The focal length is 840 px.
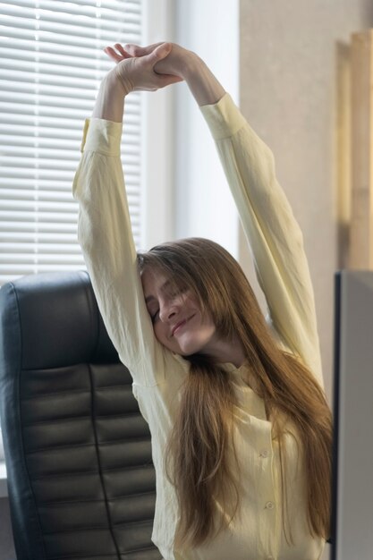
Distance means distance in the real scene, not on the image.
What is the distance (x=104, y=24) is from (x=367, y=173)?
0.83m

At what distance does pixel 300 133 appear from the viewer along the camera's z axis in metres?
2.29

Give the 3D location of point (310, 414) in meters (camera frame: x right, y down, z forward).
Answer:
(0.20, 0.22, 1.37)

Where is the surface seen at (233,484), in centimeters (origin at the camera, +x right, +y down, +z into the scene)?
(7, 32, 132)

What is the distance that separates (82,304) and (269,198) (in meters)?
0.46

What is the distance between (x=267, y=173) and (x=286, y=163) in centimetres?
78

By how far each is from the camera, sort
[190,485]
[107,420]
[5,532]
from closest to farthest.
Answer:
1. [190,485]
2. [107,420]
3. [5,532]

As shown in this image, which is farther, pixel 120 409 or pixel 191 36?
pixel 191 36

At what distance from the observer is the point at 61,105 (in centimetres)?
223

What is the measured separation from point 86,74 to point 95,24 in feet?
0.46

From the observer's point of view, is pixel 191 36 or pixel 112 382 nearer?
pixel 112 382

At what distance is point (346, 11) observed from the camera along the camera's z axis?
2.41m

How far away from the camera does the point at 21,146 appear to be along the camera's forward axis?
2.19m

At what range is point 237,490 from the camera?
1.32 meters

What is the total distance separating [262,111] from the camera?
2.19m

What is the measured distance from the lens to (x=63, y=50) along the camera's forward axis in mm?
2223

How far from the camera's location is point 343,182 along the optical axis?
2.43m

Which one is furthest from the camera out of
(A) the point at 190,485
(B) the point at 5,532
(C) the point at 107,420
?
(B) the point at 5,532

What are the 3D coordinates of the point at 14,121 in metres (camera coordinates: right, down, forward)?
(-0.45, -0.41, 2.17)

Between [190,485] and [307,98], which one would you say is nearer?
[190,485]

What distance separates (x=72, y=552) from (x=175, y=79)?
3.03ft

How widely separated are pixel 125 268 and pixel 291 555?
53 cm

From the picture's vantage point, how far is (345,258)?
2.43 metres
